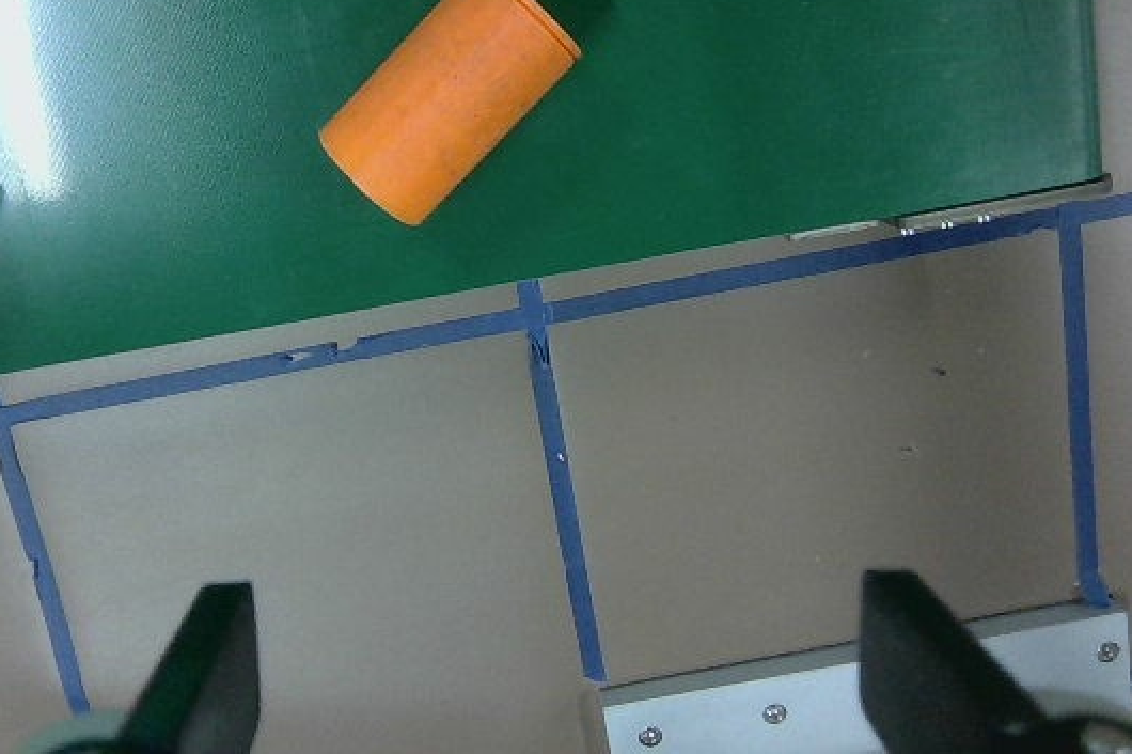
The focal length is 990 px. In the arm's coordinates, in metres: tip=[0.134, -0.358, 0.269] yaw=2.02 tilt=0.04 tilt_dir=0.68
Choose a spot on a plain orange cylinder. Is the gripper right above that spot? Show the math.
Plain orange cylinder: at (485, 54)
Going straight down, the gripper lands at: (501, 281)
Offset right in the picture ≈ -0.005 m
Offset up in the picture ≈ 0.093 m
Picture right, in the arm's axes = (cos(yaw), sin(yaw)) = (cos(2.02), sin(2.02)) = (-0.434, 0.901)
Picture up, in the arm's axes = (-sin(yaw), cos(yaw)) = (-0.901, -0.434)
Move = offset right × picture right + offset up × picture up = -0.005 × (-0.434, 0.901) + 0.093 × (-0.901, -0.434) = (-0.082, -0.045) m
New position = tip + move = (0.134, -0.358) + (-0.082, -0.045) = (0.052, -0.403) m
Distance to move = √((-0.082)² + (-0.045)²) = 0.094 m
Lined up (within 0.02 m)? 0.094 ≥ 0.02, so no
